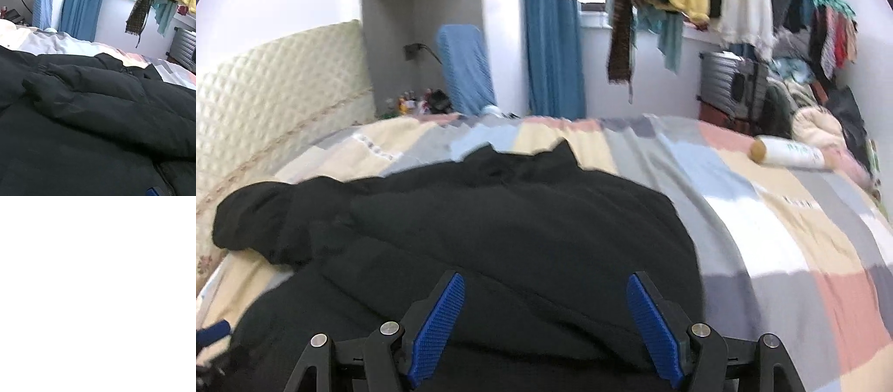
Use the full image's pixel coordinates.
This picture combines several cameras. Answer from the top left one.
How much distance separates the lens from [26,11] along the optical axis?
3.776 feet

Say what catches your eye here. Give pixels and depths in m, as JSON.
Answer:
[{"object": "black jacket", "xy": [82, 128], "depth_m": 0.247}]

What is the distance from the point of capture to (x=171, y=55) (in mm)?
2184

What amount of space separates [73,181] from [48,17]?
44.66 inches

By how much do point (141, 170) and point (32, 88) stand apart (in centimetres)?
18.8

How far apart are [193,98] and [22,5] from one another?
4.067ft

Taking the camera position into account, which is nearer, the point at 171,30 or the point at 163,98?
the point at 163,98

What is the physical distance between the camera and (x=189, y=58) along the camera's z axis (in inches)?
71.95

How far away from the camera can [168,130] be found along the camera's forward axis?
0.871 feet

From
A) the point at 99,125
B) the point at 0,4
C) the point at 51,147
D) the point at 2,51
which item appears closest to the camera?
the point at 51,147

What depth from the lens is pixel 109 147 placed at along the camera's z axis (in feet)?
0.778

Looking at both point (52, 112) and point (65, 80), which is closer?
point (52, 112)

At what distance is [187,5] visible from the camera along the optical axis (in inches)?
44.05

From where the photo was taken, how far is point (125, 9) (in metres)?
1.979

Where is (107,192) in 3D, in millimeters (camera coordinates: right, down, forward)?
(12, 92, 171)

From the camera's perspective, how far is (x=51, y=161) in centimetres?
18.6

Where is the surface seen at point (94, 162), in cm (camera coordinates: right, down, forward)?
(-0.3, 7.3, 20.4)

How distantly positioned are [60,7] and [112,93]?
5.531ft
